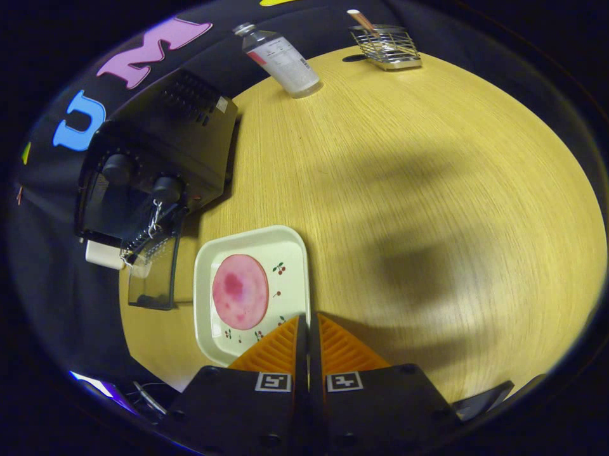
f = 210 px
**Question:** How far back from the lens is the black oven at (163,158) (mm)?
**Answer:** 163 millimeters

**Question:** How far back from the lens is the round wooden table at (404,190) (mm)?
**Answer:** 146 millimeters

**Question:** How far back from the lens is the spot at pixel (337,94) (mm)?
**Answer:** 227 millimeters

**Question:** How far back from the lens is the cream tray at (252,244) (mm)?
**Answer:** 198 millimeters

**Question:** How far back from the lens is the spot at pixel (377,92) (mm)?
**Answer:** 195 millimeters

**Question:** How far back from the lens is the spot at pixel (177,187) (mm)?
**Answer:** 194 millimeters

